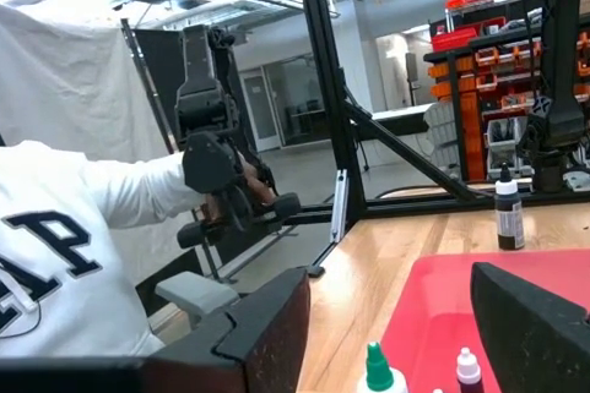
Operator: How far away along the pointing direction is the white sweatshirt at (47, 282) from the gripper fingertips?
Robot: 0.255m.
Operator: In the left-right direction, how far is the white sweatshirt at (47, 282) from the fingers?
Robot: 0.327m left.
